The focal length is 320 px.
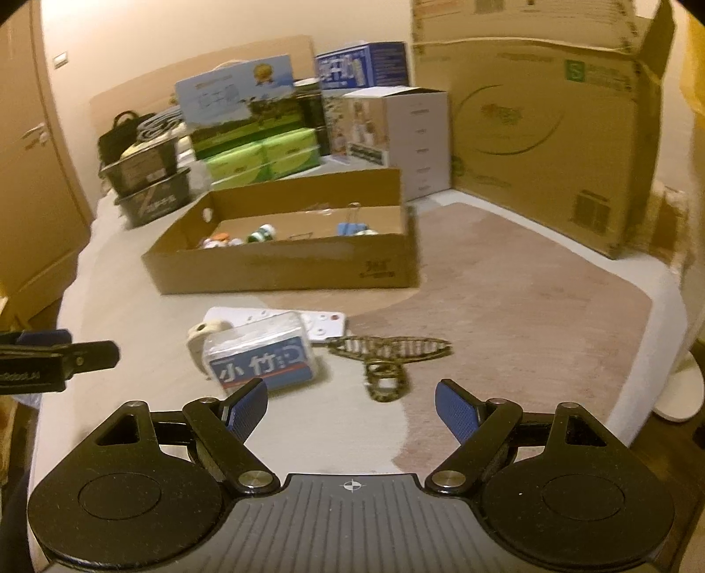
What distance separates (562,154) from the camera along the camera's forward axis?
33.1 centimetres

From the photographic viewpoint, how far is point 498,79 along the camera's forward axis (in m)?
0.348

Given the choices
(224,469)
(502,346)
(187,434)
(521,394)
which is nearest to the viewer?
(224,469)

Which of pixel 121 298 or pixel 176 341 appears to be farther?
pixel 121 298

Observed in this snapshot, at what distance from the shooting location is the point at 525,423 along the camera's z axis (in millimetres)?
79

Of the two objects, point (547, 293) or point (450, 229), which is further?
point (450, 229)

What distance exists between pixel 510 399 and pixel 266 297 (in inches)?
10.61

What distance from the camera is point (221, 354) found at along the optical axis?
0.751 ft

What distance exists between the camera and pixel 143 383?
282 mm

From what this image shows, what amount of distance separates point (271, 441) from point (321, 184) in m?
0.388

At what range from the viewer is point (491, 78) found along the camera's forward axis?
0.356 metres

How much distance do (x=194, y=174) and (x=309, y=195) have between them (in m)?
0.434

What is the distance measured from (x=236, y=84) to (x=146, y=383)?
2.085 feet

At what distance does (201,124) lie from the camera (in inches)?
23.05

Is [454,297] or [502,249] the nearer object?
[454,297]

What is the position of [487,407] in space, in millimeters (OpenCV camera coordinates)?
(41, 31, 91)

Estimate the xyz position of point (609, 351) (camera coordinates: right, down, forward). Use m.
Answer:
(0.238, 0.043, 0.235)

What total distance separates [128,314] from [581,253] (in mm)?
617

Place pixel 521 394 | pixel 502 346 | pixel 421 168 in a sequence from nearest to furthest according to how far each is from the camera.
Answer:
pixel 521 394 < pixel 502 346 < pixel 421 168

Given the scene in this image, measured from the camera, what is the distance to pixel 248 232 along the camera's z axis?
49.6cm

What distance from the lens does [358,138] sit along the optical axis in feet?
1.624

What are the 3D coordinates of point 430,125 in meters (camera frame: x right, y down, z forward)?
(0.124, -0.283, 0.456)

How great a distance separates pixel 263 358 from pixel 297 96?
68.5 centimetres
